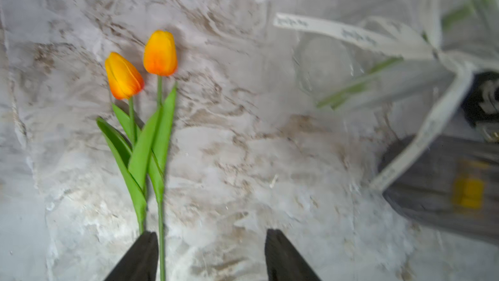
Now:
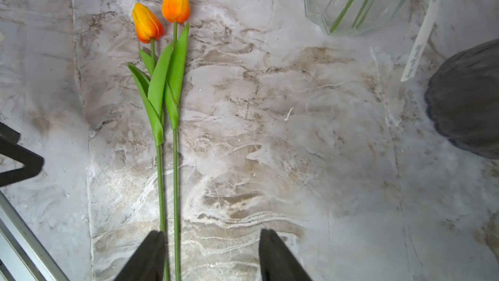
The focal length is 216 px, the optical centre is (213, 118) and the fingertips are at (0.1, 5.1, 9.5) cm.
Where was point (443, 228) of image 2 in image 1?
[378, 270]
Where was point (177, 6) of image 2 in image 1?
[165, 63]
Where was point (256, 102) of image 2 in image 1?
[244, 168]
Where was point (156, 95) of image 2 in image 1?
[139, 167]
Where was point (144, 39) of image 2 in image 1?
[121, 97]
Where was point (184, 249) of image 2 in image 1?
out of view
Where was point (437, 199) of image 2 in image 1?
[376, 249]
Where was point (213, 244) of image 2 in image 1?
out of view
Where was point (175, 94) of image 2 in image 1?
[160, 163]
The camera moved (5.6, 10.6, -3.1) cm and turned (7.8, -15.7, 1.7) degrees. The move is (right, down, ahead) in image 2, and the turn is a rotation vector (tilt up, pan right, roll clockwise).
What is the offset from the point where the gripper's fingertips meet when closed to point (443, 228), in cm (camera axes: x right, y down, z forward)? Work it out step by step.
Same point in image 1: (378, 270)
Lens distortion: small
With the camera's turn undone = (378, 270) rotated by (-7.8, 15.7, -1.7) degrees = (549, 380)
Disparity in y = 380 - 228 = 152 px
Pixels from centre = 380 - 118 = 262 px
Depth = (focal length · move down - pixels from centre · move ahead) / disparity = (216 · 10.6 - 262 · (-3.1)) / 152 = (2289.6 - (-812.2)) / 152 = 3101.8 / 152 = 20.4 cm
Right of the camera ≈ 21.9 cm
Down from the camera ≈ 9.8 cm
From the fingertips = (right, down, depth) - fingertips = (21.9, 9.8, 20.4) - (0.1, 5.1, 9.5) = (21.8, 4.7, 10.9) cm
If I closed now, would that point be between the fingertips? no
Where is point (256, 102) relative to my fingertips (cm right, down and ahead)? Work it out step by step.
Same point in image 1: (244, 168)
Lens distortion: small
With the camera's turn undone = (244, 168) rotated by (-7.8, 15.7, -1.7) degrees = (314, 204)
Disparity in y = 204 - 102 = 102 px
Pixels from centre = 204 - 118 = 86 px
Depth = (focal length · move down - pixels from centre · move ahead) / disparity = (216 · 10.6 - 86 · (-3.1)) / 102 = (2289.6 - (-266.6)) / 102 = 2556.2 / 102 = 25.1 cm
Right of the camera = (x - centre x) · depth / focal length = (256 - 213) · 25.1 / 216 = 5.0 cm
Down from the camera = (y - centre y) · depth / focal length = (102 - 118) · 25.1 / 216 = -1.9 cm
From the fingertips = (right, down, depth) - fingertips = (5.0, -1.9, 25.1) - (0.1, 5.1, 9.5) = (4.9, -7.0, 15.6) cm
If I closed now, would that point be between the fingertips? no
